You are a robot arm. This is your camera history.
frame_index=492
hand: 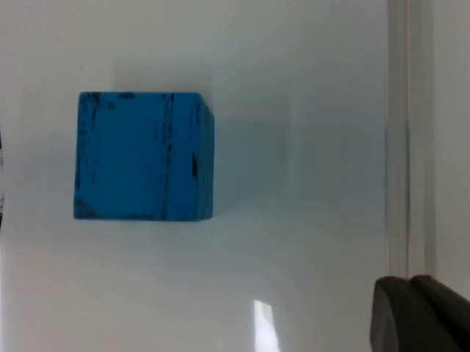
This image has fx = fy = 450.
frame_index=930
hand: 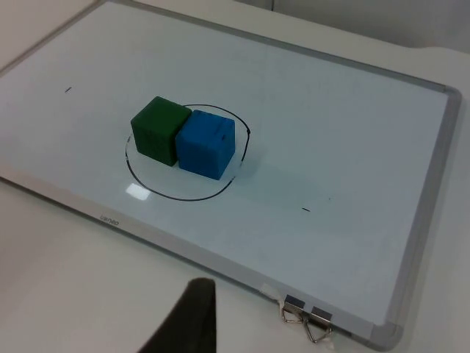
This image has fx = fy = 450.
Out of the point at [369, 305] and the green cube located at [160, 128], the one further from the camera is the green cube located at [160, 128].
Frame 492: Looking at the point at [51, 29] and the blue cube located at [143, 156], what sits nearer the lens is the blue cube located at [143, 156].
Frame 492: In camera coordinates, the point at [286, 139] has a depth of 0.222m.
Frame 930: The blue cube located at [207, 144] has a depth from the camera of 0.461m.
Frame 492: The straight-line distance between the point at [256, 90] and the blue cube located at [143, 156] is 0.078m.
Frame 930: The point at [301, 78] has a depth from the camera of 0.619m.
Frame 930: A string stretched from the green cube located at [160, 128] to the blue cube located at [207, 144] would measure 0.055m.
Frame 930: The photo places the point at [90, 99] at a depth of 0.587m.
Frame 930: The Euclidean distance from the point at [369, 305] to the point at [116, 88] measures 0.419m.
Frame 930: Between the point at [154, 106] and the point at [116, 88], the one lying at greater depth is the point at [116, 88].
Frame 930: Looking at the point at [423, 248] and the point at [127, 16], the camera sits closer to the point at [423, 248].
